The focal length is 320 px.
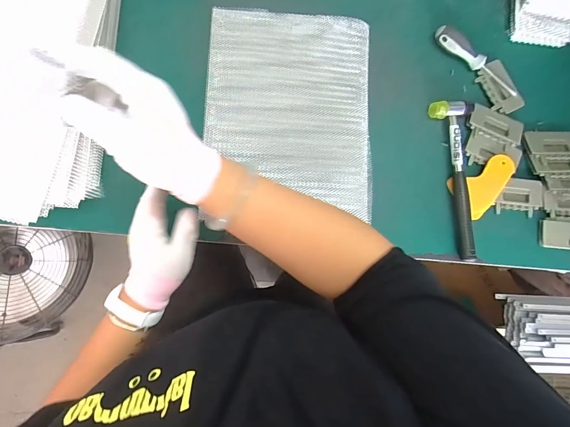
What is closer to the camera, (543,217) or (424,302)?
(424,302)

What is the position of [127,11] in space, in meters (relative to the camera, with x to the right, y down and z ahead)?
(-0.242, -0.309, 0.462)

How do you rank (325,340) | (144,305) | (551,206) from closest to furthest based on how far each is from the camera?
1. (325,340)
2. (144,305)
3. (551,206)

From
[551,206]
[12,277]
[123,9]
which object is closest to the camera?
[123,9]

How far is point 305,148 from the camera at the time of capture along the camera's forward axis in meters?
0.500

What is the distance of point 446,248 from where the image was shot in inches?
20.84

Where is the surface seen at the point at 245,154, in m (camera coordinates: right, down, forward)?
(-0.062, -0.089, 0.478)

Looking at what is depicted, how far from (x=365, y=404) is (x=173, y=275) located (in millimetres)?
238

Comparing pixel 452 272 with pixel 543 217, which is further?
pixel 452 272

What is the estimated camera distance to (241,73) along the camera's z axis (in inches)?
19.06

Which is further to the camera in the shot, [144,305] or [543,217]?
[543,217]

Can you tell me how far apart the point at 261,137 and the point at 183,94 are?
5.65 inches

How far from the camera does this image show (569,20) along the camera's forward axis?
556 millimetres

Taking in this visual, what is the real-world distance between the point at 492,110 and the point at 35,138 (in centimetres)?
72.6

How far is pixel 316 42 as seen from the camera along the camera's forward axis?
0.505 meters

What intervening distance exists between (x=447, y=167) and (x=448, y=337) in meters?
0.340

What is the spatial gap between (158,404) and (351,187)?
37.2 cm

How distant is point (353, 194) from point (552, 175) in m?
0.312

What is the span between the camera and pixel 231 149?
472mm

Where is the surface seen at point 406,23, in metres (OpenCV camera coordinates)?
(0.196, -0.313, 0.553)

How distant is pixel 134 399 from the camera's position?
0.767 feet

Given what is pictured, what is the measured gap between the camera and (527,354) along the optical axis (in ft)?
2.281

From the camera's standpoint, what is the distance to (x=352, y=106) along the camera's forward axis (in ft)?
1.673
